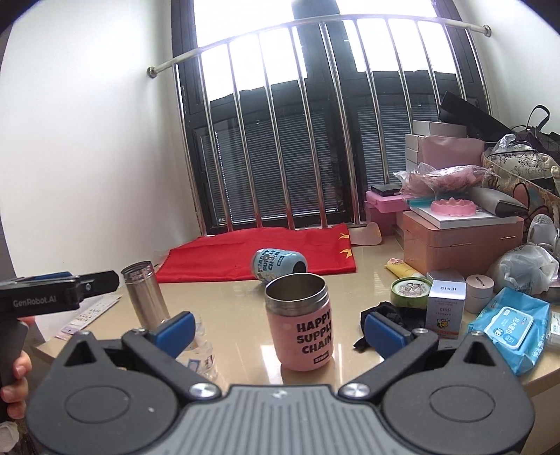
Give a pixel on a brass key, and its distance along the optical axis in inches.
I can't spot any brass key.

In this image, is the point at (x=393, y=207) over 10 inches away from the camera? (Y/N)
Y.

Distance of the upright pink cup from the lens?
About 11.5 inches.

Estimate depth: the point at (x=288, y=353).
About 12.3 inches.

